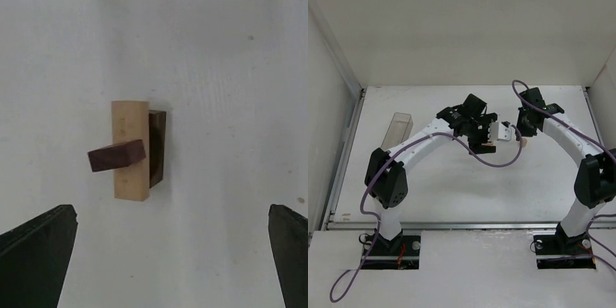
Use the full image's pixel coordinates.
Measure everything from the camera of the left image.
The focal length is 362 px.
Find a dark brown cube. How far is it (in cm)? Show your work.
Location: (116, 157)
Edge pixels: (90, 162), (144, 150)
Span in the image = sqrt((144 - 90)^2 + (162 - 150)^2) = 55 px
Actual span ≈ 3.8 cm
Depth = focal length * actual span / span in the image = 362 * 3.8 / 55 = 25.0 cm
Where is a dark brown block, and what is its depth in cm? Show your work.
Location: (158, 149)
Edge pixels: (158, 110), (158, 183)
Span in the image = 183 - 110 = 73 px
Actual span ≈ 6.0 cm
Depth = focal length * actual span / span in the image = 362 * 6.0 / 73 = 29.8 cm
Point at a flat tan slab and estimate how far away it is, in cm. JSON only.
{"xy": [130, 136], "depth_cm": 26.5}
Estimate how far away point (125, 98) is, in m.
0.31
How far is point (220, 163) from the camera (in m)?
0.29
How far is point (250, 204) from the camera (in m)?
0.29
